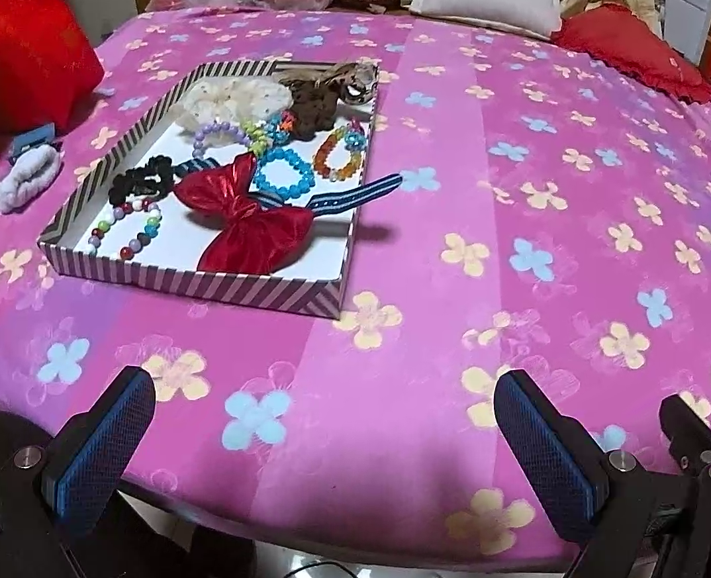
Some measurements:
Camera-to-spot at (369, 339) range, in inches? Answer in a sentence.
Measured from the camera, the spot at (369, 339) is 9.4in away.
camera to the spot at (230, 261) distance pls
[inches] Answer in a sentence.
In this image, the depth of the spot at (230, 261) is roughly 9.7in.
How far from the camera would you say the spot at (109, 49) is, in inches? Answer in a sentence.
In camera coordinates, the spot at (109, 49) has a depth of 22.2in.
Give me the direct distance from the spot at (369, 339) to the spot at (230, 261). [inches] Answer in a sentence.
From the spot at (369, 339) to the spot at (230, 261) it is 3.9in.
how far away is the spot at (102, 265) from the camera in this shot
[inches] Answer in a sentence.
The depth of the spot at (102, 265) is 9.3in.
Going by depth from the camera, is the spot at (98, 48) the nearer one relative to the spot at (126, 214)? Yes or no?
no
